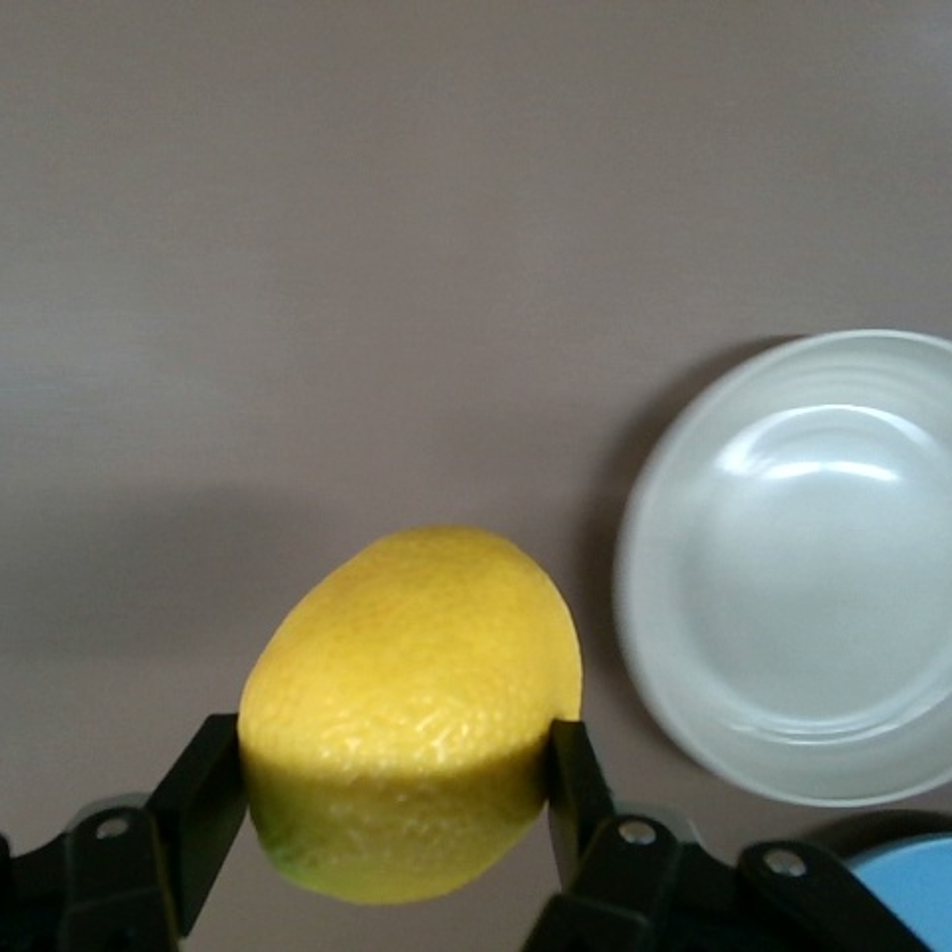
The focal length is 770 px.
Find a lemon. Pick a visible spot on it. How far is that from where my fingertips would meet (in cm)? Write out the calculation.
Where the fingertips would meet: at (396, 775), depth ≈ 16.4 cm
Lemon: at (409, 714), depth ≈ 12.4 cm
Ahead = object depth − fingertip depth = 12.4 − 16.4 = -4.0 cm
Right of the fingertips ≈ 0.5 cm
Down from the fingertips ≈ -2.5 cm
Straight-line distance = √(ahead² + right² + down²) = √((-4.0)² + 0.5² + (-2.5)²) = 4.7 cm
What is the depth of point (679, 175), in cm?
30.9
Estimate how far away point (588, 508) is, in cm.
32.3
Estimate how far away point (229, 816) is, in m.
0.146
